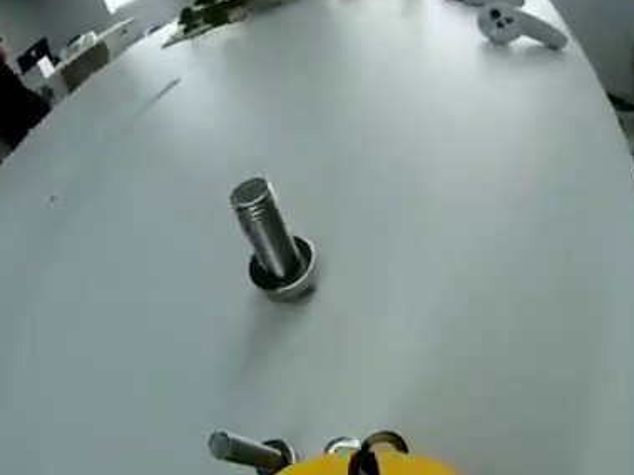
camera to the larger threaded stud at (270, 236) longer than camera to the small threaded stud at (246, 450)? (Y/N)

Y

Give me the depth of the white table at (501, 223). Measure in meters.

About 0.197 metres

What's the distance between the white table at (501, 223) and the larger threaded stud at (270, 236), in meters?

About 0.138 metres

How far away from the viewer does point (199, 29) sit, in meters?

About 0.639 metres

Depth of point (393, 283) from the viewer, in meters?

About 0.185 metres

Is the separation between point (52, 300) and the camera under 0.2 metres? (Y/N)

N

How far back is point (624, 116) relative to point (94, 159), as seen by the camera, in meters?

About 1.085 metres

Are the camera and point (616, 64) separated by more than 2.9 metres? (Y/N)

N

